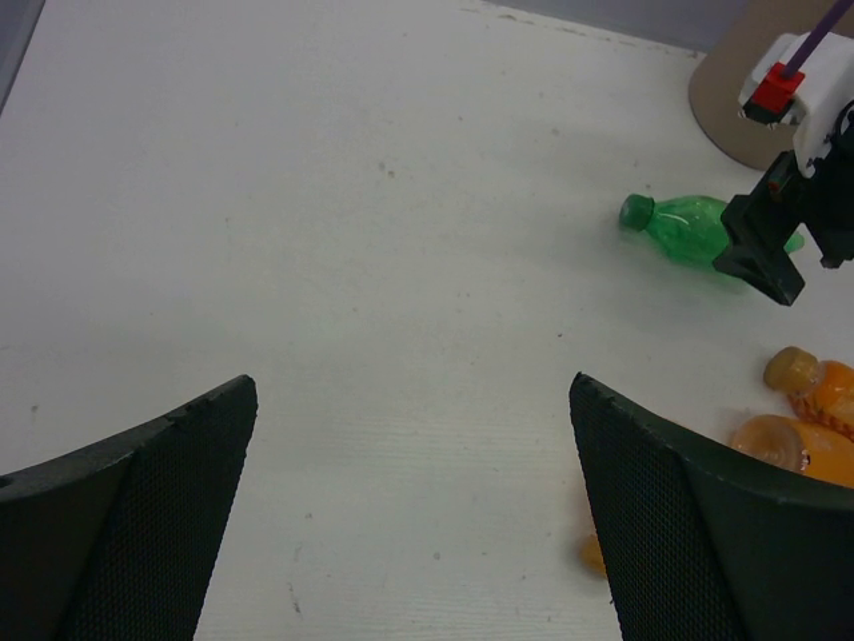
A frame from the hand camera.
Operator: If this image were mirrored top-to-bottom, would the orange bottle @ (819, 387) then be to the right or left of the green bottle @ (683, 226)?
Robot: right
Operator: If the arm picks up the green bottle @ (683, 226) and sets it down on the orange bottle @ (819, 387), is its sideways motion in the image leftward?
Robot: no
